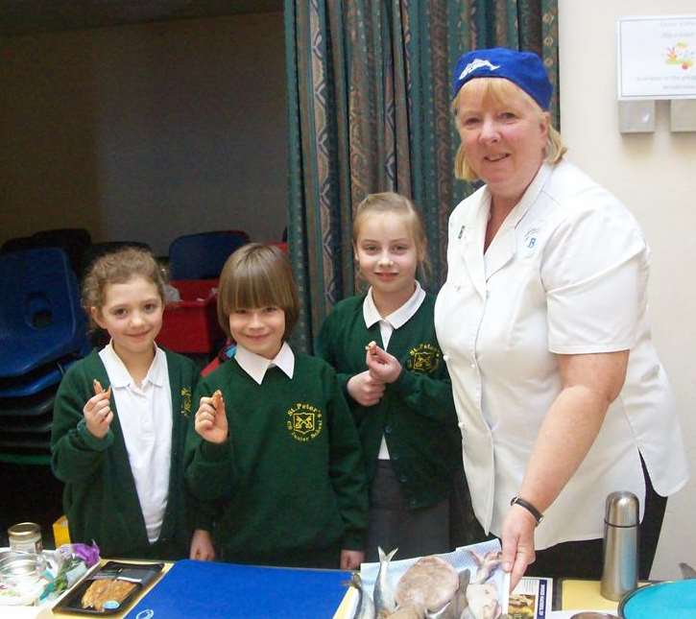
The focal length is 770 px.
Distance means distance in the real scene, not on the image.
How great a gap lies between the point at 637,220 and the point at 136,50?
4662mm

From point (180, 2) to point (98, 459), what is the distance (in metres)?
4.04

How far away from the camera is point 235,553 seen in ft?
5.23

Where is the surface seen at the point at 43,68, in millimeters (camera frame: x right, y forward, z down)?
(-2283, 5793, -1808)

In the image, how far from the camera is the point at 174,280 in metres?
3.62

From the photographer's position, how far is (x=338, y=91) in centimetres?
207

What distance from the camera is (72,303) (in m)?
3.10

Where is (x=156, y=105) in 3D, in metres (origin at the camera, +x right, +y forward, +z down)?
(-1.40, 5.64, -1.49)

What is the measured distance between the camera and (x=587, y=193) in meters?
1.25

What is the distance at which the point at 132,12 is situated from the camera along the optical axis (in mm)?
5145

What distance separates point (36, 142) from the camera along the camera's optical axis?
5883mm

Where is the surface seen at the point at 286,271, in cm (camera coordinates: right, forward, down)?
(-13, 166, -8)

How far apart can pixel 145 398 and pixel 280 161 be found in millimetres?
4083

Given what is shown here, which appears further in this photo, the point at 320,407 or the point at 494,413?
the point at 320,407

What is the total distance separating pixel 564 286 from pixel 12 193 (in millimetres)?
5668

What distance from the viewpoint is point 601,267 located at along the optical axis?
1173mm

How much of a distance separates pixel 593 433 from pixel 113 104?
5300 millimetres

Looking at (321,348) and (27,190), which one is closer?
(321,348)

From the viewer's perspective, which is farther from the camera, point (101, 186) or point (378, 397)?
point (101, 186)

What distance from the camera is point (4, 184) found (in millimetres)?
5977

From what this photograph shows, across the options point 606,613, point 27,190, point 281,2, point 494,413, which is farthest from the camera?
point 27,190

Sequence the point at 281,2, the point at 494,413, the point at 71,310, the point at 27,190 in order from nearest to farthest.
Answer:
1. the point at 494,413
2. the point at 71,310
3. the point at 281,2
4. the point at 27,190

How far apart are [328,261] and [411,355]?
0.52 meters
